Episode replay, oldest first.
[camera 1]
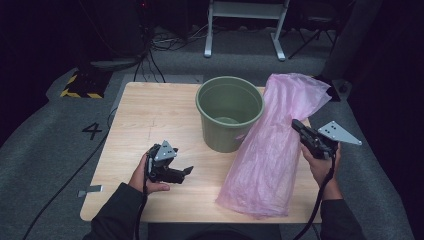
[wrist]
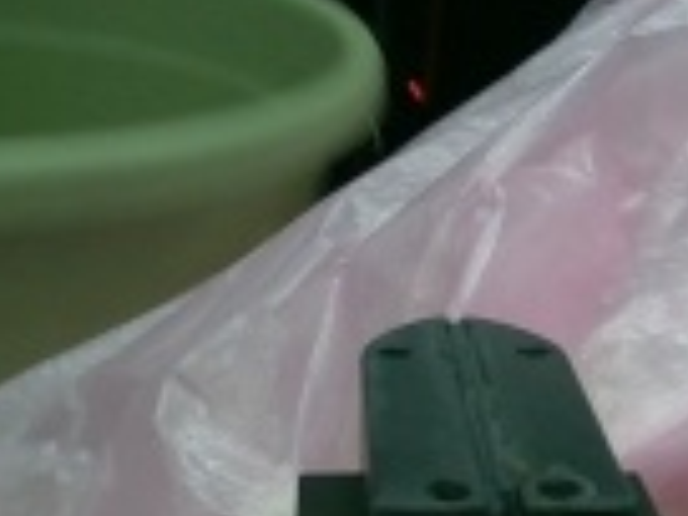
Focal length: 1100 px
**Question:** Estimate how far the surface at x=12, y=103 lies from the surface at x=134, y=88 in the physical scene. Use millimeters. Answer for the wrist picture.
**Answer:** 41

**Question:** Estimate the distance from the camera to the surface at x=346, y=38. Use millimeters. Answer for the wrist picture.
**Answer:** 288

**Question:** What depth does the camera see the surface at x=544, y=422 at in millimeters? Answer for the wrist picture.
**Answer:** 88

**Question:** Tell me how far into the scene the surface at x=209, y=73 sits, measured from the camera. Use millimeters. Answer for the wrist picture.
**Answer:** 341

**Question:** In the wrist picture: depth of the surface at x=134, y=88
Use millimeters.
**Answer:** 355

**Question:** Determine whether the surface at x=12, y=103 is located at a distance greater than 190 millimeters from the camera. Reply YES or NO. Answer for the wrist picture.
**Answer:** YES

